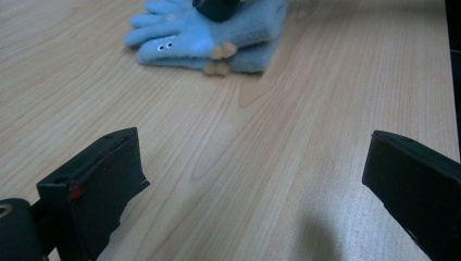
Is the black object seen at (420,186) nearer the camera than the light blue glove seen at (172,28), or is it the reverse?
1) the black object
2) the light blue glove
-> 1
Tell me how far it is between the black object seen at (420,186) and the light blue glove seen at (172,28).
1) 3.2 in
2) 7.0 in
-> 2
